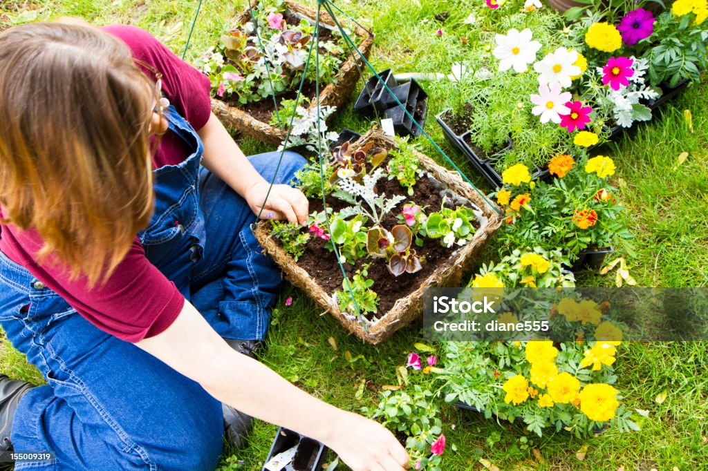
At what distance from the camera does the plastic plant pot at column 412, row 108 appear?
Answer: It's about 151 cm away.
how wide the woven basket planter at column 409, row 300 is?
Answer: roughly 33 cm
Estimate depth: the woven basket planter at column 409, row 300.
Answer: It's 119 cm away.
